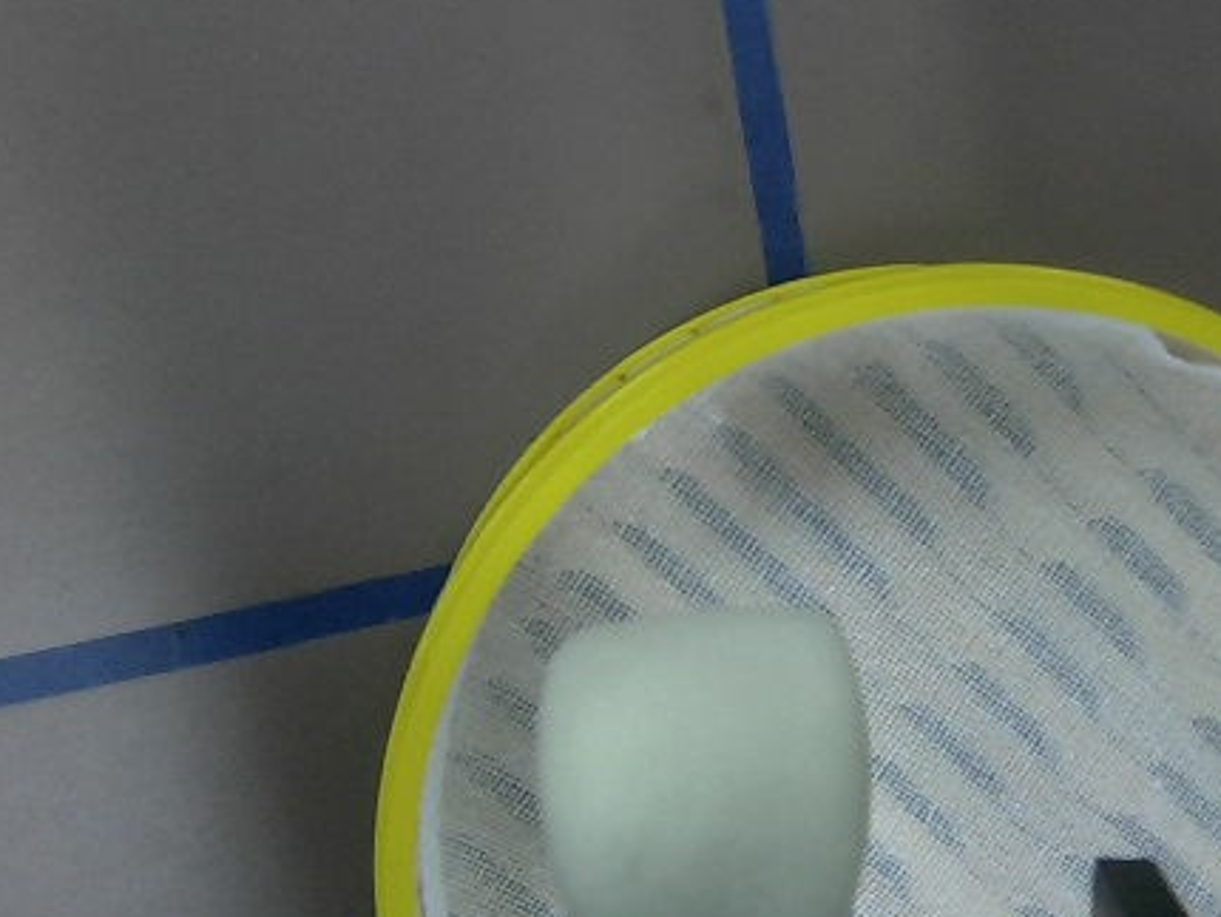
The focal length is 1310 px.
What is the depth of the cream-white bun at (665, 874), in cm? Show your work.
True size ≈ 3.4 cm
Edge pixels: (555, 874), (858, 874)
Size in pixels = 858 - 555 = 303 px
Depth = focal length * true size / size in pixels = 1310 * 3.4 / 303 = 14.7 cm
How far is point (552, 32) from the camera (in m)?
0.28
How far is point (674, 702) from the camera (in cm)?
14.8
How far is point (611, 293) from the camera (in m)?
0.28
